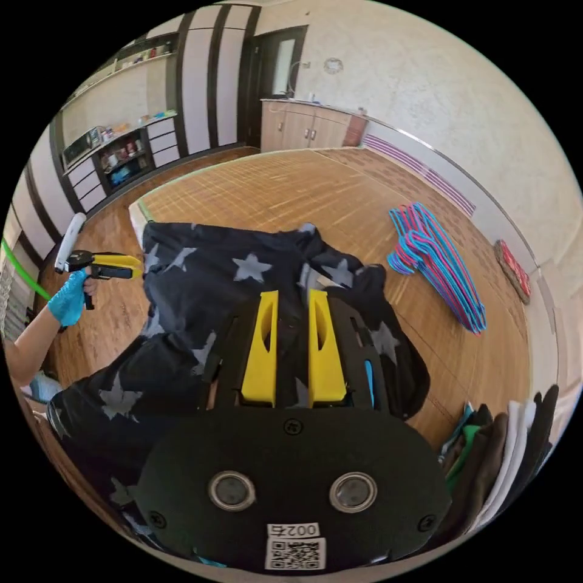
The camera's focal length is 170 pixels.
Which has more distance from the camera: pixel (395, 316) or pixel (322, 192)?
=> Pixel (322, 192)
Depth-wise, how much farther is pixel (308, 161) than pixel (356, 291)?
=> 56.2 cm
Need the closer of pixel (191, 183) and pixel (415, 266) to the camera.
=> Pixel (415, 266)
What's the range from the camera to pixel (170, 270)?
=> 39.4 cm
How much is the distance from pixel (395, 316) to pixel (191, 183)?
=> 106.1 cm
Kindly provide the distance between pixel (308, 161) and pixel (322, 192).
=> 51.0 cm
